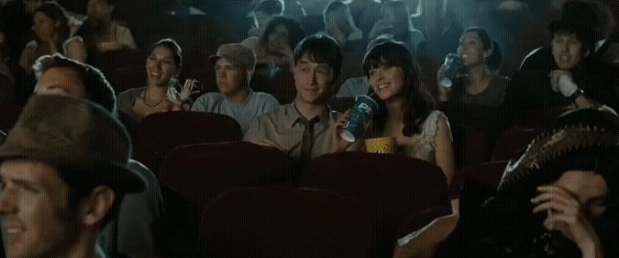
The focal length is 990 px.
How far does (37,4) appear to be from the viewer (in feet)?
21.3

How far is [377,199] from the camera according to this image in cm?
269

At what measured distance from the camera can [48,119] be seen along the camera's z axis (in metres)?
1.48

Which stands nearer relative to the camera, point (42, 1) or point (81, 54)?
point (81, 54)

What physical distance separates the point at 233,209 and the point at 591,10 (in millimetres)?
3052

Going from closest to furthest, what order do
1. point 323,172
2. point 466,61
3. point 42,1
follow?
point 323,172 → point 466,61 → point 42,1

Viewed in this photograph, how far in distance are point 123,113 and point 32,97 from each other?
7.16 ft

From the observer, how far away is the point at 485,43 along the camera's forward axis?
4.46m

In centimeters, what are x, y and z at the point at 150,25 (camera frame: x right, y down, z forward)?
(-113, -74, 704)

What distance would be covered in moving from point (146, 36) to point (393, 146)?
4.08 m

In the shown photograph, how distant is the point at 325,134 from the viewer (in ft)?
11.2

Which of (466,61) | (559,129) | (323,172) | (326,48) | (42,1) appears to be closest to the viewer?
(559,129)

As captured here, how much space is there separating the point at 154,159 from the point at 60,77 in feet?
3.52

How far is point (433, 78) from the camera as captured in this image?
500 centimetres

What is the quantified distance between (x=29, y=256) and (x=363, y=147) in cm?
191

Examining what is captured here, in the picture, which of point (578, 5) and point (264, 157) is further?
point (578, 5)

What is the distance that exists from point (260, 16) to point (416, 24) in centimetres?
126

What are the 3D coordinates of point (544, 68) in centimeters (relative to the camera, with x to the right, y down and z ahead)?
(100, -26, 418)

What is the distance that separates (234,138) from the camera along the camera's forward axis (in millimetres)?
3395

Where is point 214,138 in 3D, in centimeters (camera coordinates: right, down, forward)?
(-32, 3, 336)

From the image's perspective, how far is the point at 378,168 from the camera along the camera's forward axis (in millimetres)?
2701

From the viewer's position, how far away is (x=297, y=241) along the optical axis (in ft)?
7.21

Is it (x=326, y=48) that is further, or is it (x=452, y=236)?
(x=326, y=48)
